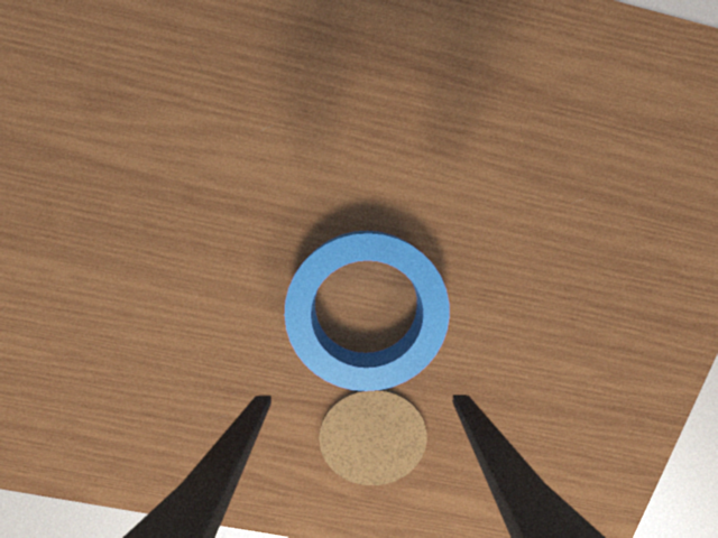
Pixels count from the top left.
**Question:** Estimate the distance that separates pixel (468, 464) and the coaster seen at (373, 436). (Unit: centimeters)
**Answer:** 8.5 centimeters

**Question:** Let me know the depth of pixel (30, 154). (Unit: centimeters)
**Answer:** 22.5 centimeters

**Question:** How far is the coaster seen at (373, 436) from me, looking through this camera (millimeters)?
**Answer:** 265 millimeters

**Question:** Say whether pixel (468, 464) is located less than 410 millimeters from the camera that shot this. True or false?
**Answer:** true

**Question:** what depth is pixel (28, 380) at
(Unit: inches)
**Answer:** 10.1 inches

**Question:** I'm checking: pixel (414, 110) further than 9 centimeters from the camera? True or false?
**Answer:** true

